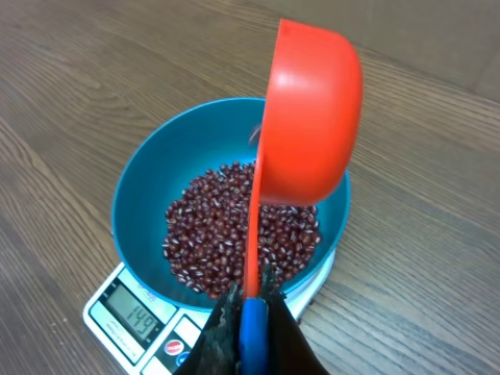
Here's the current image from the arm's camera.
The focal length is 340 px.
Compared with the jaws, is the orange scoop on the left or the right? Right.
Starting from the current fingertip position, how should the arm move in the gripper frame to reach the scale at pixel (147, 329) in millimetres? 96 mm left, 155 mm down, 133 mm forward.
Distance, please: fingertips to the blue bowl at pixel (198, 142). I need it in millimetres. 224 mm.
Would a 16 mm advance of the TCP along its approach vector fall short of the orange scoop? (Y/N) Y.
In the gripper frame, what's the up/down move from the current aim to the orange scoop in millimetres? 55 mm up.
